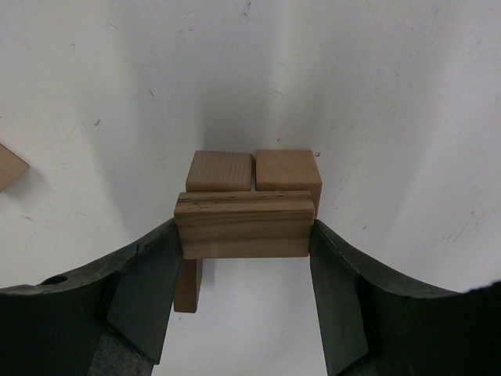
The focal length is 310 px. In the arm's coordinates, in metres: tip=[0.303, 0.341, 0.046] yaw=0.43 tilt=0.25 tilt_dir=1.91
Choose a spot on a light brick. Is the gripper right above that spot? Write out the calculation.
Light brick: at (243, 224)
Spot straight below the gripper: (245, 224)
Offset right in the picture ≈ -0.001 m
Offset up in the picture ≈ 0.012 m
Picture right, in the arm's axes = (cos(yaw), sin(yaw)) = (cos(0.43), sin(0.43)) = (0.909, 0.417)
Picture up, in the arm's axes = (-sin(yaw), cos(yaw)) = (-0.417, 0.909)
Move = offset right × picture right + offset up × picture up = -0.001 × (0.909, 0.417) + 0.012 × (-0.417, 0.909) = (-0.006, 0.010) m
Target = tip + move = (0.303, 0.341) + (-0.006, 0.010) = (0.297, 0.351) m
Distance to move = √((-0.006)² + 0.010²) = 0.012 m
Lined up (within 0.02 m)? 0.012 < 0.02, so yes
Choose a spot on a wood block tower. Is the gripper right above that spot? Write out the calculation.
Wood block tower: at (287, 169)
Spot straight below the gripper: (245, 224)
Offset right in the picture ≈ 0.019 m
Offset up in the picture ≈ 0.023 m
Picture right, in the arm's axes = (cos(yaw), sin(yaw)) = (cos(0.43), sin(0.43)) = (0.909, 0.417)
Picture up, in the arm's axes = (-sin(yaw), cos(yaw)) = (-0.417, 0.909)
Move = offset right × picture right + offset up × picture up = 0.019 × (0.909, 0.417) + 0.023 × (-0.417, 0.909) = (0.008, 0.029) m
Target = tip + move = (0.303, 0.341) + (0.008, 0.029) = (0.311, 0.370) m
Distance to move = √(0.008² + 0.029²) = 0.030 m
Lined up (within 0.02 m)? 0.030 ≥ 0.02, so no
